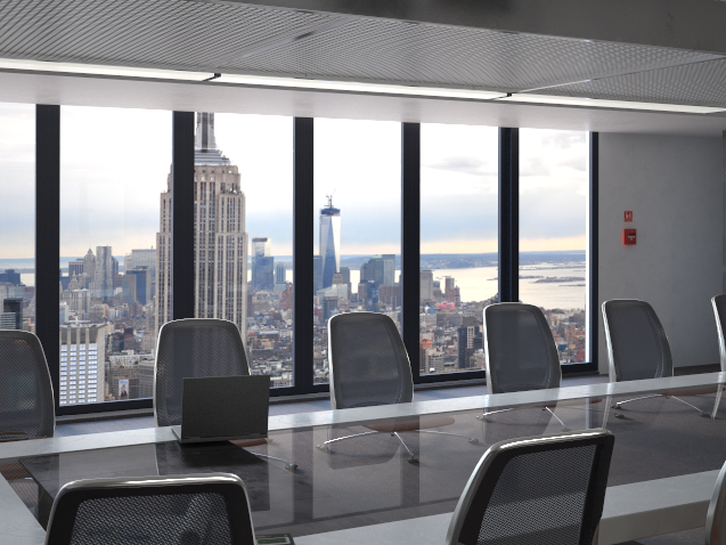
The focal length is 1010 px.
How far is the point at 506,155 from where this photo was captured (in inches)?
403

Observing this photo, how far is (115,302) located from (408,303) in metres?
2.86

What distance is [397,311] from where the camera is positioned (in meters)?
9.70

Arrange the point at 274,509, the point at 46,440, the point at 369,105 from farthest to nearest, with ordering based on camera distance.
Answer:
the point at 369,105, the point at 46,440, the point at 274,509

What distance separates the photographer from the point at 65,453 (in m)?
4.01

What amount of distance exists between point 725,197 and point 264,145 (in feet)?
15.7

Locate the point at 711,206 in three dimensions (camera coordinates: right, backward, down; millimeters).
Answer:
(3929, -11587, -747)

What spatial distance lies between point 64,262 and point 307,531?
5.56m

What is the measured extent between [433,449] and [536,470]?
1.51 m

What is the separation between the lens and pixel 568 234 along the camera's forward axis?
1061 cm

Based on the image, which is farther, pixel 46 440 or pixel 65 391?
pixel 65 391

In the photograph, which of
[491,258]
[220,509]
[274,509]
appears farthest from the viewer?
[491,258]

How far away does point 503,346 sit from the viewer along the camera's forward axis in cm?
592

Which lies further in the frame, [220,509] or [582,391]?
[582,391]

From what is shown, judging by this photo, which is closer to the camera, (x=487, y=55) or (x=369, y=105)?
(x=487, y=55)

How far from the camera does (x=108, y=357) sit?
833cm

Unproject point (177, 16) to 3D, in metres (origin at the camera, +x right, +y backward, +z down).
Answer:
(-0.58, -3.08, -0.79)

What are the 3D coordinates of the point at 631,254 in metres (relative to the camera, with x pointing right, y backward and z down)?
(2.88, -11.02, -0.20)

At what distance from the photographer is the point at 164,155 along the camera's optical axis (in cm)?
847

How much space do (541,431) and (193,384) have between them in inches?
60.8

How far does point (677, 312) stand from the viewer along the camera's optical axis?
11.4 metres

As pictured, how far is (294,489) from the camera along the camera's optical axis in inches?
139

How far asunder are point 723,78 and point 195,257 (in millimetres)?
5138
